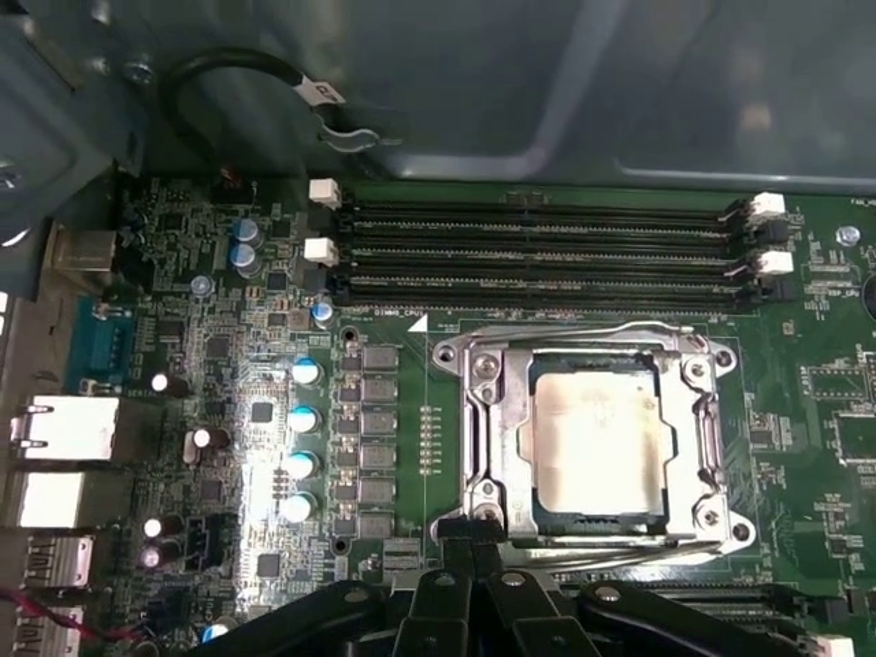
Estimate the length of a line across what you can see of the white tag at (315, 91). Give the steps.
Physical size ≈ 1.1 cm
Endpoints: (301, 80), (332, 105)
Size in pixels = √((332 − 301)² + (105 − 80)²) = 40 px
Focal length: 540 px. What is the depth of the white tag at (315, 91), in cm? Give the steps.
Distance from the camera = focal length × physical size ÷ size in pixels = 540 × 1.1 ÷ 40 = 14.8 cm
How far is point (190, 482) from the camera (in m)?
0.170
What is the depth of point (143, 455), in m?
0.164
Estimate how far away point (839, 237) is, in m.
0.198
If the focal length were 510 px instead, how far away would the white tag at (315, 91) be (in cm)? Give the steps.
Distance from the camera = focal length × physical size ÷ size in pixels = 510 × 1.1 ÷ 40 = 14.0 cm
